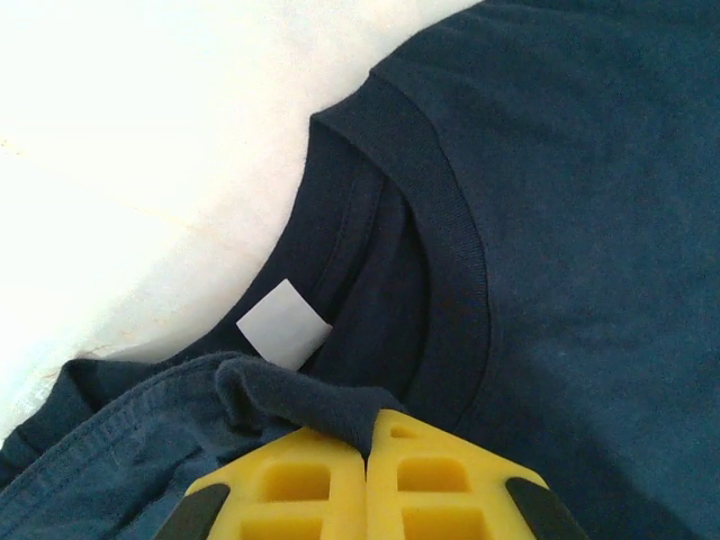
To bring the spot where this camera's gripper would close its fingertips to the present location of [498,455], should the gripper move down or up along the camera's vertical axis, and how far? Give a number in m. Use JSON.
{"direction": "down", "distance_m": 0.038}

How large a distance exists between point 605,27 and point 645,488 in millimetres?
181

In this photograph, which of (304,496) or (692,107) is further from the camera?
(692,107)

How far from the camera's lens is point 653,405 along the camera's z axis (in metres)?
0.176

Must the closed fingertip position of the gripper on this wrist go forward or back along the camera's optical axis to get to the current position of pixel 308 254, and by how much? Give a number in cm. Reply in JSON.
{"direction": "forward", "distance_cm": 6.4}

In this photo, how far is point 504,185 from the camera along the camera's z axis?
0.163 meters

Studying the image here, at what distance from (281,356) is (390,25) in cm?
12.4

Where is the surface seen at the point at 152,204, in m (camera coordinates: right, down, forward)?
(-0.073, -0.023, 0.155)

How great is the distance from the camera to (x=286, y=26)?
15.3 centimetres

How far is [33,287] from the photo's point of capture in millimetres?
155

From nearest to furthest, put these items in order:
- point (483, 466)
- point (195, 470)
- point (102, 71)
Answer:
point (483, 466) → point (195, 470) → point (102, 71)

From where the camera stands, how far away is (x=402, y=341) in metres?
0.165

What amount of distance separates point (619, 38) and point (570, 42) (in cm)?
1.9

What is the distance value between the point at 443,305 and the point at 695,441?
0.393 ft

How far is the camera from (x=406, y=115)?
5.92 inches

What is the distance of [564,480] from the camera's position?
0.574 feet

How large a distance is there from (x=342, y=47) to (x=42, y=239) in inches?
4.92

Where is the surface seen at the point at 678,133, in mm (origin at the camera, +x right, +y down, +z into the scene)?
(121, -52, 167)

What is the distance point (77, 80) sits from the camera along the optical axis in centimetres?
14.9

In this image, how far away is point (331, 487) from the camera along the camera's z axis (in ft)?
0.206

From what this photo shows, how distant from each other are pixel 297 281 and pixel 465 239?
0.206 ft

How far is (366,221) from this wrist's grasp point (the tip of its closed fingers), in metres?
0.079

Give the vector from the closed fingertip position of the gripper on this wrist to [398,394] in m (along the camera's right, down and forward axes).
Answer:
(0.013, 0.012, 0.074)

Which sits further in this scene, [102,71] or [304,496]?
[102,71]

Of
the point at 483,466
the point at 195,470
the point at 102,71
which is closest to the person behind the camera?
the point at 483,466

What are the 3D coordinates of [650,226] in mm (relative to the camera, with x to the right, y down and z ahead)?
(112, -16, 169)

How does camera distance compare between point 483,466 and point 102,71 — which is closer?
point 483,466
